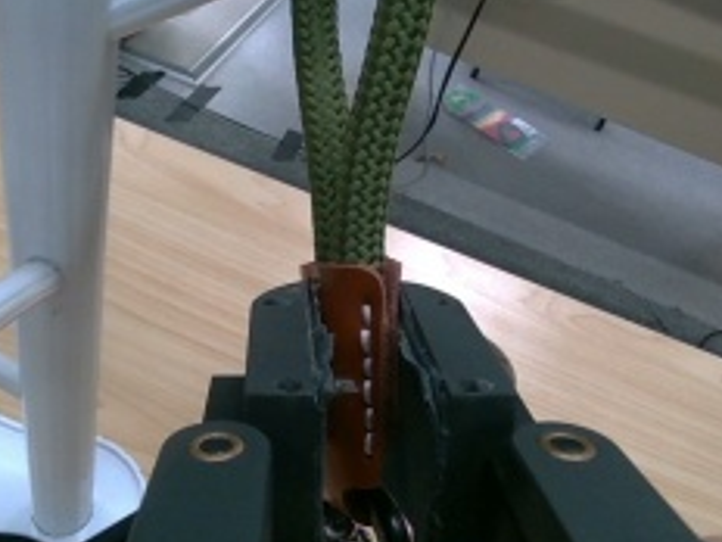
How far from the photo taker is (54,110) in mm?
110

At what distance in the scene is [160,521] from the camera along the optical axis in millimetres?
59

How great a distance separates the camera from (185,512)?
0.060 meters

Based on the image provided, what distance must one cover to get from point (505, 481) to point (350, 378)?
2.6 cm

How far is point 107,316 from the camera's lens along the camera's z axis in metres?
0.297

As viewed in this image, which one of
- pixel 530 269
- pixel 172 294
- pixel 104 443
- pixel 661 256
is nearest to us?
pixel 104 443

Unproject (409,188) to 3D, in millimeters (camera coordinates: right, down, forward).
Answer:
(111, -198, 1665)

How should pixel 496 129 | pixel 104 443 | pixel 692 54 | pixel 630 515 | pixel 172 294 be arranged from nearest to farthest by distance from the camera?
pixel 630 515, pixel 104 443, pixel 172 294, pixel 692 54, pixel 496 129

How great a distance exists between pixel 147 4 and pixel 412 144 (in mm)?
1715

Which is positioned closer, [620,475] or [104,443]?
[620,475]

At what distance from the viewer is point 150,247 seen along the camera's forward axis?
1.098ft

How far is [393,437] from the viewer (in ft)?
0.301

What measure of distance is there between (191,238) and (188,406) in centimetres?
10.4

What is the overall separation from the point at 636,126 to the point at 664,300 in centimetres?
43.0

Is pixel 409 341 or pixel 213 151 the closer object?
pixel 409 341

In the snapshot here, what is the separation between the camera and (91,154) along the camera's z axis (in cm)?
11.9

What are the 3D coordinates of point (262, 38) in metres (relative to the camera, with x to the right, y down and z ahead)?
(-0.280, -0.651, 1.915)

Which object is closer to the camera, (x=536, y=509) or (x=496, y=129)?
(x=536, y=509)

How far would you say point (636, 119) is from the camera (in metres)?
1.480

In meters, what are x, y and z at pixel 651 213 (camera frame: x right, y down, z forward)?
(0.784, -0.154, 1.927)

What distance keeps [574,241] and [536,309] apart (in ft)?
4.566

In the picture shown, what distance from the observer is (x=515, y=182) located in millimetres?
1826

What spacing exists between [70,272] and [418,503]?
0.089 m
